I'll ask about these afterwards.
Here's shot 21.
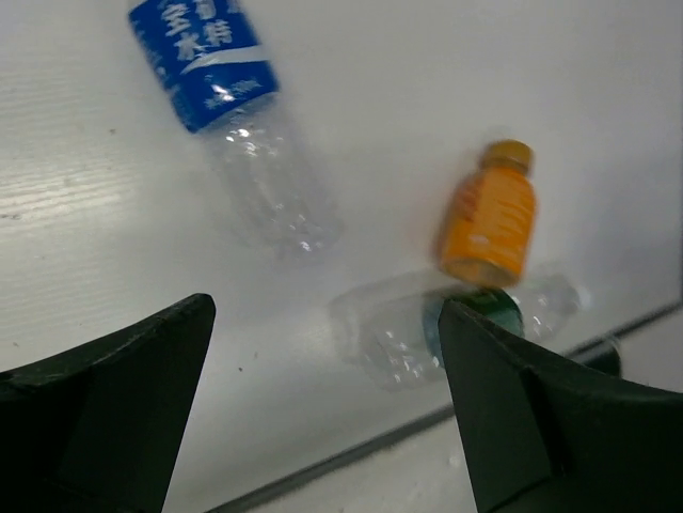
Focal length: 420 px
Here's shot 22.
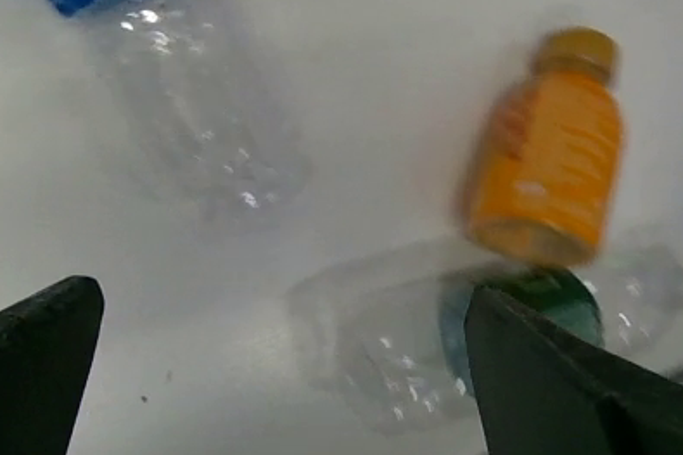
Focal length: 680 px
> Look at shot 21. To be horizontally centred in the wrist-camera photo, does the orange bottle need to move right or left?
Left.
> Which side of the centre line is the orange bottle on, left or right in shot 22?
Right.
